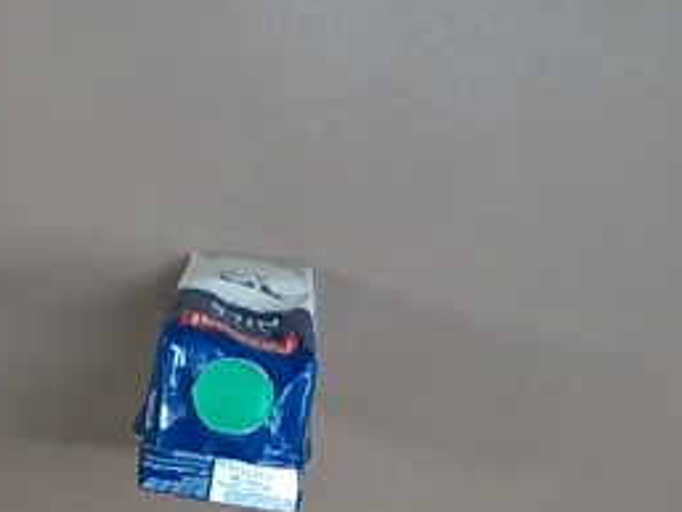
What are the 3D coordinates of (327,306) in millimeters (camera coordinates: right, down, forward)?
(-10, 32, 641)

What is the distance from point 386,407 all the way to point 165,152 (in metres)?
0.21

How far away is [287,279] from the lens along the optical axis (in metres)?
0.60

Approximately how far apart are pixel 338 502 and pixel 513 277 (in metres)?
0.18

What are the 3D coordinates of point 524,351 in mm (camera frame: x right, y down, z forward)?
(111, 60, 656)

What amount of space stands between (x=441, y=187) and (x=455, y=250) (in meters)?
0.04

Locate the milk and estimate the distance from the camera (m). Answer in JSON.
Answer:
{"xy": [229, 404], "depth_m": 0.436}

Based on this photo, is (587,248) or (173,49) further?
(587,248)

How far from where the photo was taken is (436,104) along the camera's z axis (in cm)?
63.0

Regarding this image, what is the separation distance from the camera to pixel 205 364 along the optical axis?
440 millimetres

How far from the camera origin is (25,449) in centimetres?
63.6

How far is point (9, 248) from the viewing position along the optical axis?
2.028 ft

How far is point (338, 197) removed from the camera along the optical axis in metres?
0.63

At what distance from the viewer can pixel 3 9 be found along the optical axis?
59.8 centimetres

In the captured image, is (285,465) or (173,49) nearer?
(285,465)

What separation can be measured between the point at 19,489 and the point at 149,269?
6.68 inches

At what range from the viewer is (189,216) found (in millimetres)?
626
